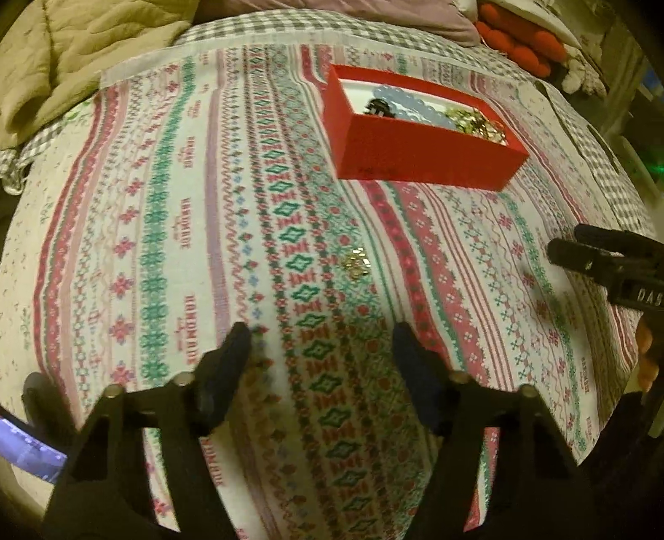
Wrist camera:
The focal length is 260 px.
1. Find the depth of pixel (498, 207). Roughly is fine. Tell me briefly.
Pixel (498, 207) is at a depth of 8 inches.
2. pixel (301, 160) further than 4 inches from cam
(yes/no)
Yes
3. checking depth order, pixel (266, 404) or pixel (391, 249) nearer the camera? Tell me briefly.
Checking pixel (266, 404) against pixel (391, 249), the one with less depth is pixel (266, 404).
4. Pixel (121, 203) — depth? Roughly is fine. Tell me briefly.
Pixel (121, 203) lies at roughly 6 inches from the camera.
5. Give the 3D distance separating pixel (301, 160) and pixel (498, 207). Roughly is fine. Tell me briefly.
Pixel (301, 160) and pixel (498, 207) sit about 7 inches from each other.
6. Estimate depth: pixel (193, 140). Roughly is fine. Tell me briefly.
Measured from the camera, pixel (193, 140) is 7 inches away.
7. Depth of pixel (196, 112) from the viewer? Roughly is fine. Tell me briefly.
Along the camera's viewing axis, pixel (196, 112) is 8 inches out.
